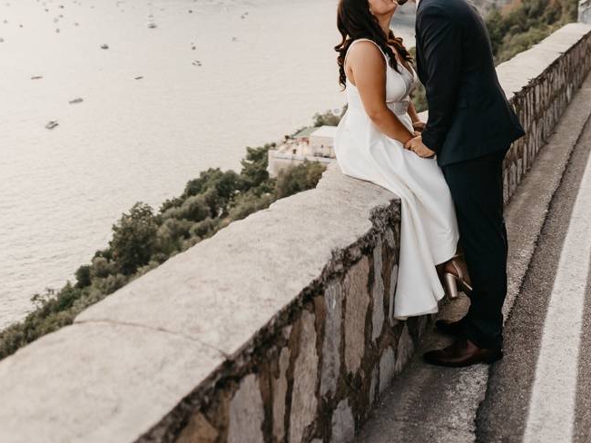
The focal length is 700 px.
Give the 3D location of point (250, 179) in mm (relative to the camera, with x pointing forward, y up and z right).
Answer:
(52604, 3154, -3392)

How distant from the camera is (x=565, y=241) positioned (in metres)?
4.05

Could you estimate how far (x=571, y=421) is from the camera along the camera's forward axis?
93.6 inches

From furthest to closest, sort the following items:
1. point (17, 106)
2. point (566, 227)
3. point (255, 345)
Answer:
point (17, 106)
point (566, 227)
point (255, 345)

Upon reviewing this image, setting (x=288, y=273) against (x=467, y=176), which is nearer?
(x=288, y=273)

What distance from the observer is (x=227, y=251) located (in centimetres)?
212

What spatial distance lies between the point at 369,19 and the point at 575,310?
1.61 metres

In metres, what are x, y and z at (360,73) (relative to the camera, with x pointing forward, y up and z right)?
(2.64, 0.56, 0.24)

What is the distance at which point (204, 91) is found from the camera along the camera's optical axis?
70.4m

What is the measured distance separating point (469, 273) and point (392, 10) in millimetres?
1057

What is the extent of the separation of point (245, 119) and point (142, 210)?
1951 centimetres

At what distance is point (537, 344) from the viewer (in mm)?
2901

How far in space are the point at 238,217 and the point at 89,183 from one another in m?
18.6

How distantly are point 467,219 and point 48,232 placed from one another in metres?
48.2

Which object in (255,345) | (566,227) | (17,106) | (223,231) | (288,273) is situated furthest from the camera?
(17,106)

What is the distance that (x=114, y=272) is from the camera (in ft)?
142

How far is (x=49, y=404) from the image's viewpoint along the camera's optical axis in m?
1.34

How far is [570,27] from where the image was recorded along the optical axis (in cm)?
1134

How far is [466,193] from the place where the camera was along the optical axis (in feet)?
8.53

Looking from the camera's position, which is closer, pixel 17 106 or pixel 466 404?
pixel 466 404

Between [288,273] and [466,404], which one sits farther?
[466,404]

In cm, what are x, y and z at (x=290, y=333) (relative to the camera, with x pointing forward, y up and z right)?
(183, -29, -1)

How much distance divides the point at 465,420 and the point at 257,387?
1.04 metres
